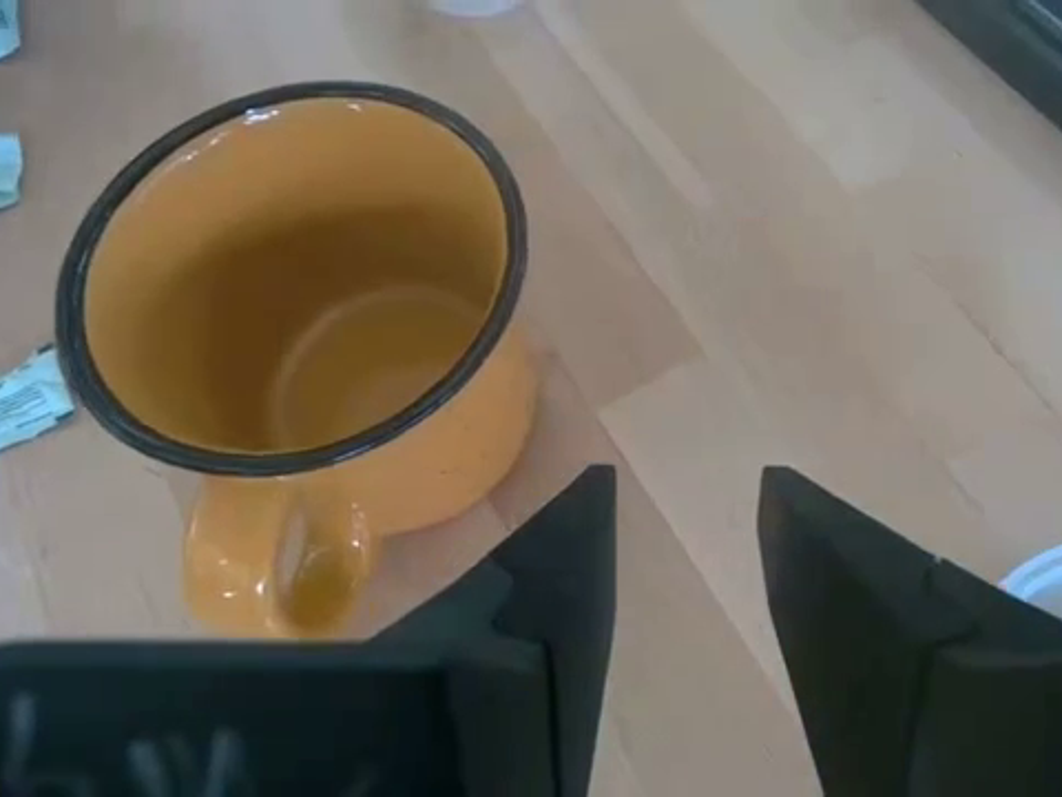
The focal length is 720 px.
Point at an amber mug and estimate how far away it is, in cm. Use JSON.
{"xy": [290, 346], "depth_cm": 25.4}
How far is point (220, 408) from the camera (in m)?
0.21
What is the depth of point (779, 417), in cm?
25.5
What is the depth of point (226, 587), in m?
0.16
